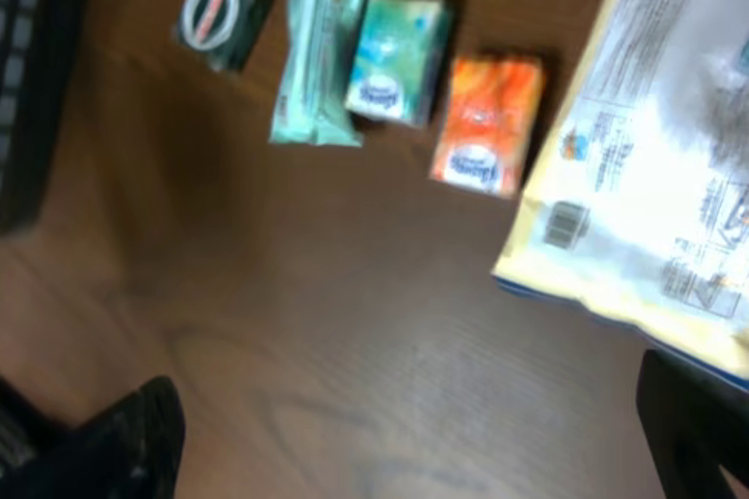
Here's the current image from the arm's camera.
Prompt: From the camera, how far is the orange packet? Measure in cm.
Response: The orange packet appears at a camera distance of 27.9 centimetres.

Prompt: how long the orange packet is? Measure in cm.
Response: In the real world, the longest dimension of the orange packet is about 7.4 centimetres.

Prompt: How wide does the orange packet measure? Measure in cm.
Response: From the image, the width of the orange packet is estimated at 4.8 centimetres.

